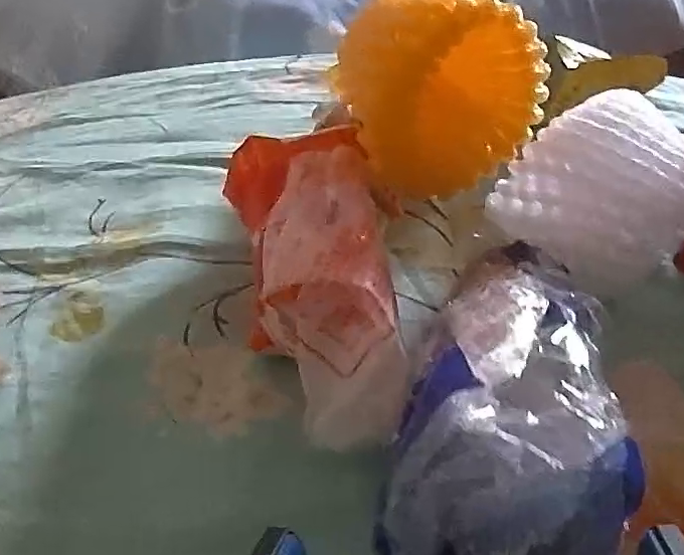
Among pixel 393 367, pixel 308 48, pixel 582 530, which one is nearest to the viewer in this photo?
pixel 582 530

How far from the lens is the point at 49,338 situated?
0.782 feet

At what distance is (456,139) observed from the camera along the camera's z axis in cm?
19.9

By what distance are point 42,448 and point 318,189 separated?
0.414 feet

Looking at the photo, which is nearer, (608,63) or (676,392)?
(676,392)

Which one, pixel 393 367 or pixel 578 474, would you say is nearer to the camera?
pixel 578 474

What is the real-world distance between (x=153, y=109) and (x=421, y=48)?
0.259m

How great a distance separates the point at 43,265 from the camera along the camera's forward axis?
0.906ft

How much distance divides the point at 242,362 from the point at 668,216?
0.512 feet

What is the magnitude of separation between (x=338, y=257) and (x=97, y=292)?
13.4 centimetres

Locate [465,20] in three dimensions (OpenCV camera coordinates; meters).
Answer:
(0.034, -0.081, 0.185)

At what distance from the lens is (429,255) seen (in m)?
0.249

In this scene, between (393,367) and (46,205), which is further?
(46,205)

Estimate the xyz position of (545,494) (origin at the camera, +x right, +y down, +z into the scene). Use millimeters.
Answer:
(38, 41, 112)

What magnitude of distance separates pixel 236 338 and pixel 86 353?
0.201 feet

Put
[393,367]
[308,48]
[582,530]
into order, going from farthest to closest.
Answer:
[308,48] > [393,367] > [582,530]

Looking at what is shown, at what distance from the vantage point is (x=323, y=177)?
0.667ft

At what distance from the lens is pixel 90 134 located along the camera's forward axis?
380mm

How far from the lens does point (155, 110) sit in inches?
15.49

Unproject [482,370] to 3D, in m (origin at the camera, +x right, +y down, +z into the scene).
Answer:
(0.030, 0.020, 0.135)

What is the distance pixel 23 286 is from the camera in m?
0.267

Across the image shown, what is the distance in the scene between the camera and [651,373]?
18.9 cm
